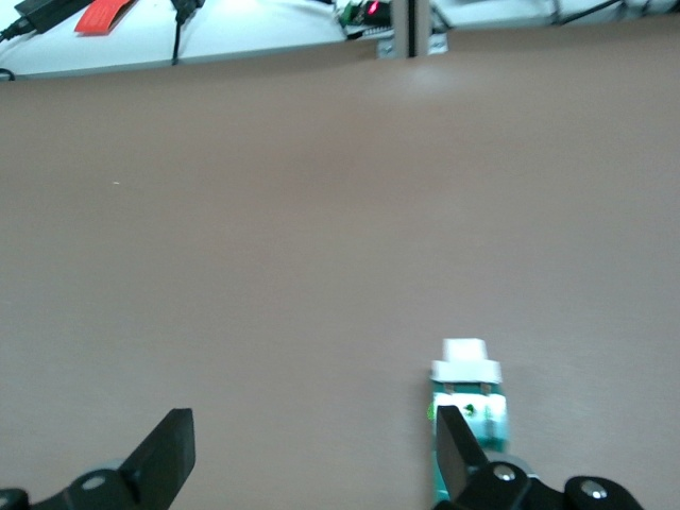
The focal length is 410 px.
The depth of point column 185, row 422 is 14 centimeters.
The camera's distance to point column 640, row 160 comes out to 36 centimeters.
Point column 97, row 265 has a depth from the camera of 39 centimeters.
The camera sees point column 397, row 123 at a depth of 42 centimeters.
Looking through the camera, point column 460, row 325 is about 31 centimeters away.
The camera sees point column 54, row 170 at a depth of 47 centimeters.
